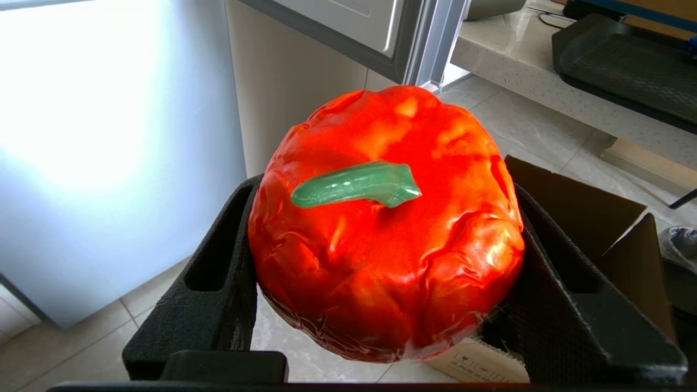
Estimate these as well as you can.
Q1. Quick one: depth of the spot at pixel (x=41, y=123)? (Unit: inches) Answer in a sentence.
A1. It's roughly 25.2 inches from the lens.

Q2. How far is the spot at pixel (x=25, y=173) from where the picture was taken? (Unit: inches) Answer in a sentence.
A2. Its depth is about 26.7 inches.

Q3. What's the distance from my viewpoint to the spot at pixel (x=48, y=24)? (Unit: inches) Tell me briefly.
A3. About 22.7 inches from the camera.

